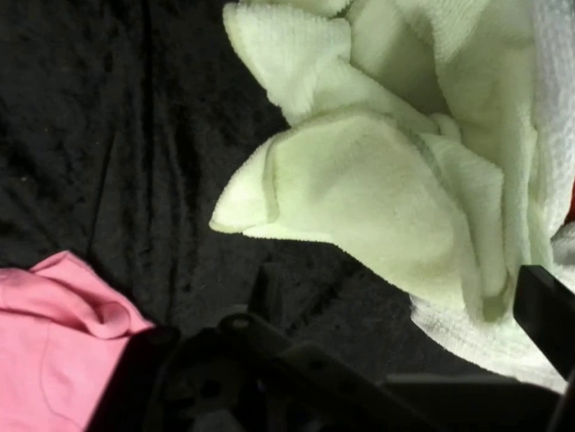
How far away from the viewer does point (334,287) sit? 30.1 centimeters
I'd like the distance from the camera to point (240,375). 11.0 centimeters
Which is closer to the camera if you compare point (267,108) and point (461,395)? point (461,395)
Estimate, in the real 3D scene, the distance from point (375,398) to point (240,375). 4.2 centimeters
From this vantage point, how far off is point (375,398)? 7.9 centimeters
Estimate how far from the lens point (8,408) is. 30.1 centimeters
Find the distance between point (500,309) and the camera. 16.4 centimeters
How far is point (334,287) located from point (461,395)? 21.2 centimeters
